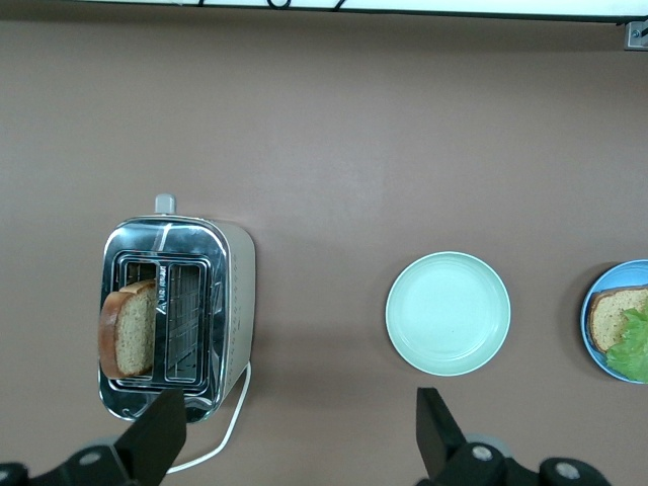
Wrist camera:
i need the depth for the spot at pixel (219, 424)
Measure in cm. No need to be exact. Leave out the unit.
65
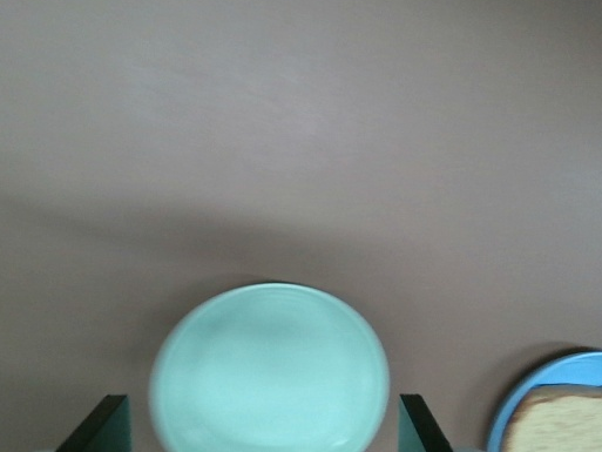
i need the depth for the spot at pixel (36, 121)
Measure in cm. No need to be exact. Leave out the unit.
35
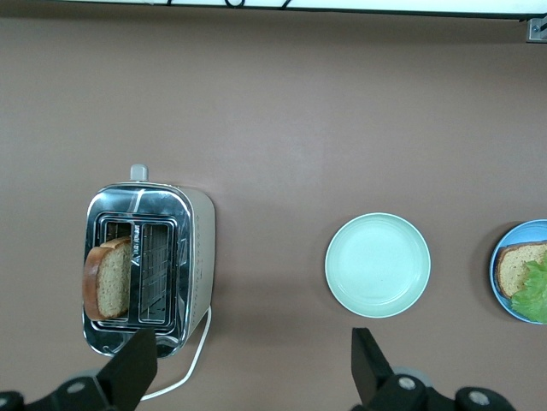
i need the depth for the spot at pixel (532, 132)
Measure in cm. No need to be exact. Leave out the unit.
63
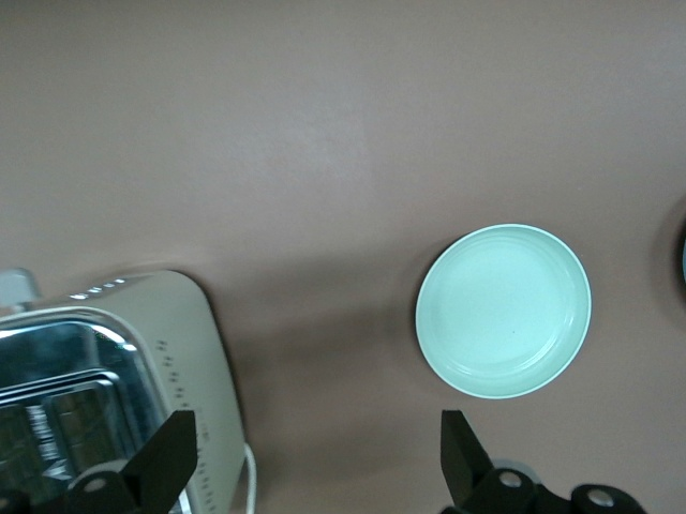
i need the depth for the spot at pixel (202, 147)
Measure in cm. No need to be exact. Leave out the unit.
43
